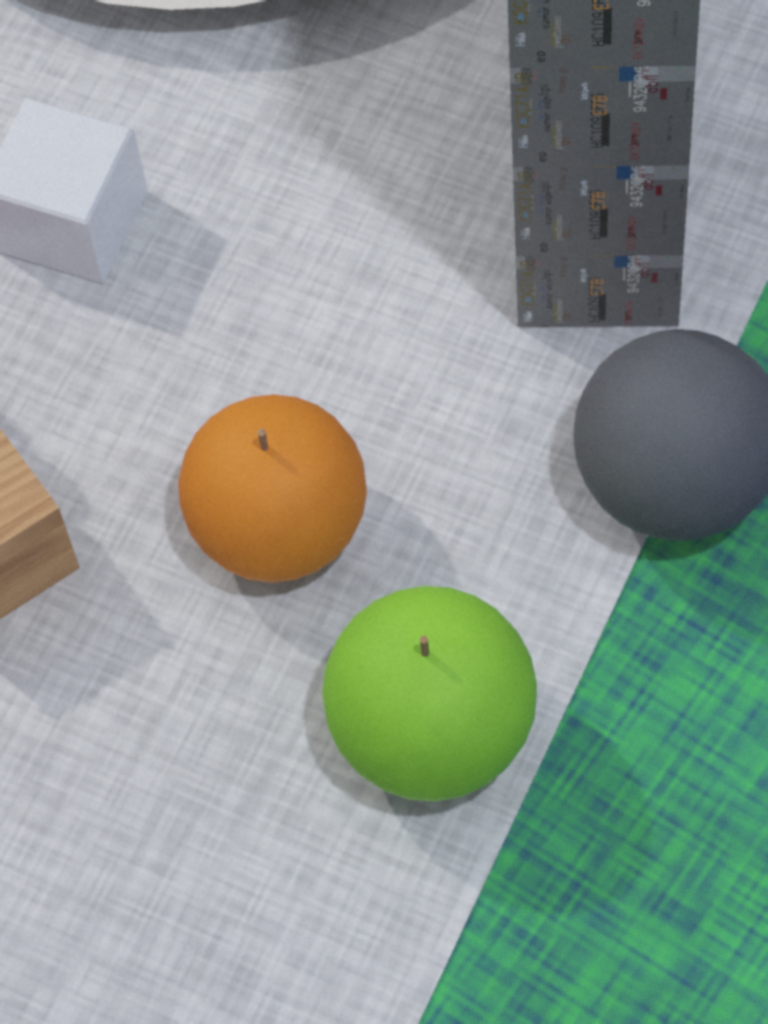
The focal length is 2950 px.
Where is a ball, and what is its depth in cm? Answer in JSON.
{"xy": [675, 434], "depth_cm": 89.6}
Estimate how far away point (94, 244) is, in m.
0.98
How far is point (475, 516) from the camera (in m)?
0.96
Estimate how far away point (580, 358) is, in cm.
98.2
